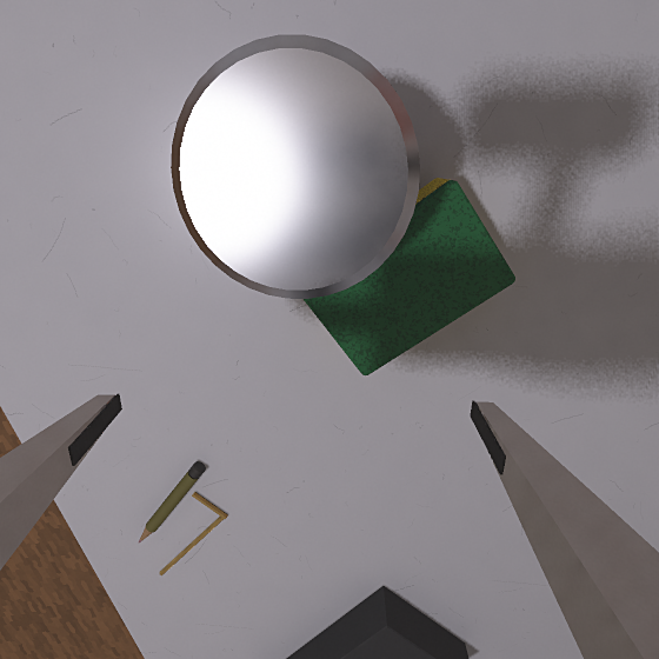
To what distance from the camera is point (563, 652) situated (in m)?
0.352

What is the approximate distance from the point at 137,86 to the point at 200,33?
41 millimetres

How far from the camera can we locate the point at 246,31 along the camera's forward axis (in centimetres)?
21.0

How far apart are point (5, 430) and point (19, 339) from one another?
1.103m

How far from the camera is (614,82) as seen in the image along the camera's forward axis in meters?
0.212

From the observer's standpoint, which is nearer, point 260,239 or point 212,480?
point 260,239

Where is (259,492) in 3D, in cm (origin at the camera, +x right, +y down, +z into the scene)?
(-4.8, 11.2, 30.6)

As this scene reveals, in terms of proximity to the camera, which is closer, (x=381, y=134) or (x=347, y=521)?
(x=381, y=134)

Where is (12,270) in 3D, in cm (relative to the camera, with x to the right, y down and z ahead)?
(-18.2, -3.4, 25.5)

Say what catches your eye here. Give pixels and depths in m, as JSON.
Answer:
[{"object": "sponge", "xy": [418, 281], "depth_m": 0.211}, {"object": "can", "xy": [295, 166], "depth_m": 0.127}, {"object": "hex key", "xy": [202, 534], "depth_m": 0.317}, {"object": "pen", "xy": [173, 499], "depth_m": 0.299}]

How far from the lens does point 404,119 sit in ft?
0.405

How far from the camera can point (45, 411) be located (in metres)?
0.288

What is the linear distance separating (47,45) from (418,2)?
7.01 inches

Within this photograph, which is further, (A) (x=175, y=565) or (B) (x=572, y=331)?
(A) (x=175, y=565)

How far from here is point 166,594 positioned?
344 mm

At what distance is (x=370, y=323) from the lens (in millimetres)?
220

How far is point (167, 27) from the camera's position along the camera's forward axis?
210 mm

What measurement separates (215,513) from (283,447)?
75 mm
